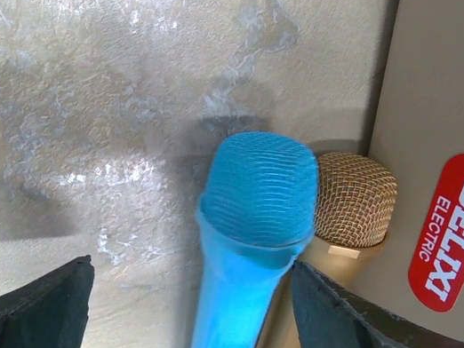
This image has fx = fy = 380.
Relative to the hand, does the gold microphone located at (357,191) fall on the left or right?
Right
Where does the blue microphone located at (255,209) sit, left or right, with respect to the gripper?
Right
